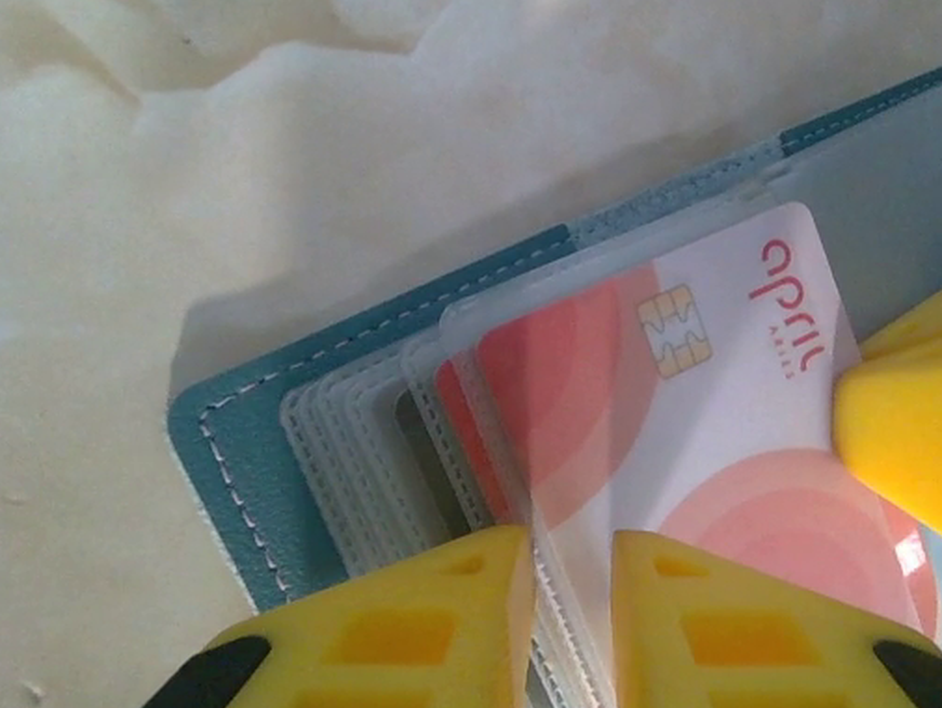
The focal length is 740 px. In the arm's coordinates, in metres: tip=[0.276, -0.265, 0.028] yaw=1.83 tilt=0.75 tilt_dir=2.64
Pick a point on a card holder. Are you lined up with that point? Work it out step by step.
Card holder: pixel (259, 423)
Where the gripper would land if lowered vertically: (564, 563)
Offset right in the image ≈ -0.036 m
Offset up in the image ≈ 0.019 m
Image right, in the arm's axes = (cos(yaw), sin(yaw)) = (cos(1.83), sin(1.83)) = (-0.256, 0.967)
Image up, in the arm's axes = (-sin(yaw), cos(yaw)) = (-0.967, -0.256)
Move = offset right · image right + offset up · image up = -0.036 · (-0.256, 0.967) + 0.019 · (-0.967, -0.256) = (-0.009, -0.040) m
Target = tip + move = (0.276, -0.265) + (-0.009, -0.040) = (0.267, -0.305) m
Length of the move = √((-0.009)² + (-0.040)²) = 0.041 m
Lined up (within 0.02 m)? 0.041 ≥ 0.02, so no
